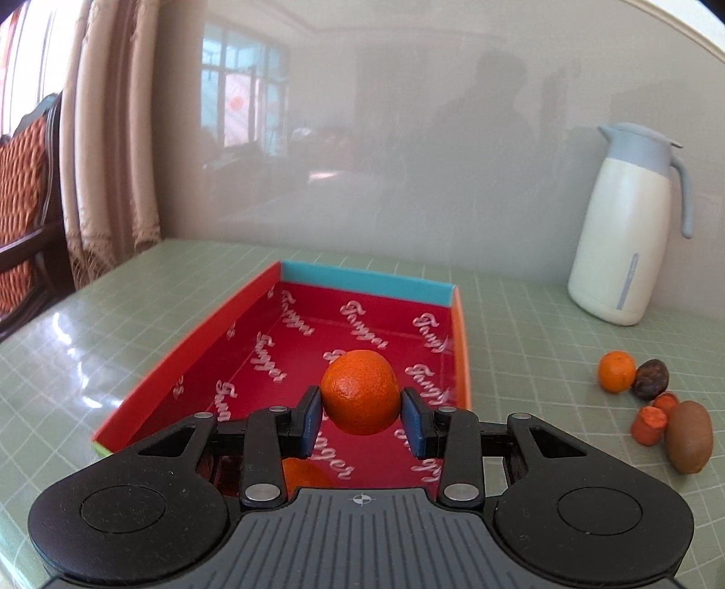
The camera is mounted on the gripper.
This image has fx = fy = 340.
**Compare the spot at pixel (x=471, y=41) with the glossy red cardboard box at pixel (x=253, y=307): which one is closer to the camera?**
The glossy red cardboard box at pixel (x=253, y=307).

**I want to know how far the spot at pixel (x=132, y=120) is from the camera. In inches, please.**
About 17.0 inches.

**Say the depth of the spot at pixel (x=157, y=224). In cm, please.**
About 56.3 centimeters.

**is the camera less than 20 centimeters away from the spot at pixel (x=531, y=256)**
No.

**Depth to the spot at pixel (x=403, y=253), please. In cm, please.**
About 53.0 centimeters.

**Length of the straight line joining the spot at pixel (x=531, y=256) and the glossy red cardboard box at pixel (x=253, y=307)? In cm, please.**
About 42.1 centimeters.

